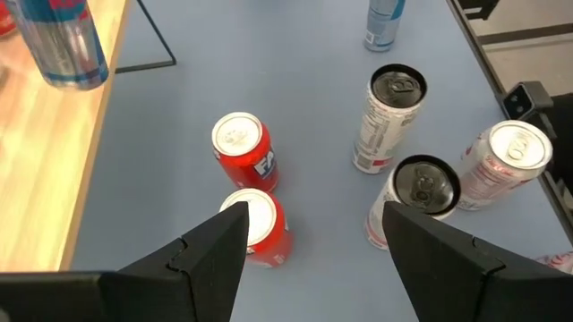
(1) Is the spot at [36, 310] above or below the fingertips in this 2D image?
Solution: In the 2D image, the spot at [36, 310] is below the fingertips.
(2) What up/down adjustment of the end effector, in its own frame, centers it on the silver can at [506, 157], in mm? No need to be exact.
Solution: For the arm to point straight at the silver can at [506, 157], its up/down shift in the gripper's frame is 33 mm down.
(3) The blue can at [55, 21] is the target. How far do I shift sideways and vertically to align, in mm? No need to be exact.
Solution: Move the gripper 195 mm left and 83 mm up.
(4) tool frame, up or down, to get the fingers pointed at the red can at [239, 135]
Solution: For pointing at the red can at [239, 135], the required vertical shift in the end effector's frame is down.
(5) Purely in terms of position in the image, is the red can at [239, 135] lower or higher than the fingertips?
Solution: The red can at [239, 135] is higher in the image.
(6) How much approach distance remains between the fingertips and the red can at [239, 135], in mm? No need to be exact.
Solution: Looks like 199 mm.
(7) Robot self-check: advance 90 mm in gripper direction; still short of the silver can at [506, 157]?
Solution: yes
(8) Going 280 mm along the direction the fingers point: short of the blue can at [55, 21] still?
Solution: no
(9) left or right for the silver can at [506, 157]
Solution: For the silver can at [506, 157], it's right.
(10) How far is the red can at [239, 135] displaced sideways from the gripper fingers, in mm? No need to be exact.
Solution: I'd say 63 mm left.
